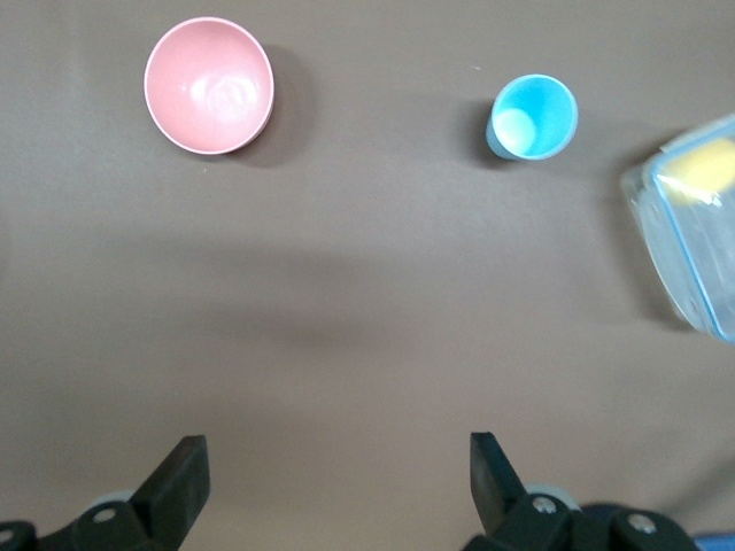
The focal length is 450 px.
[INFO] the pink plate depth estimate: 0.50 meters
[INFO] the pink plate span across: 0.14 meters
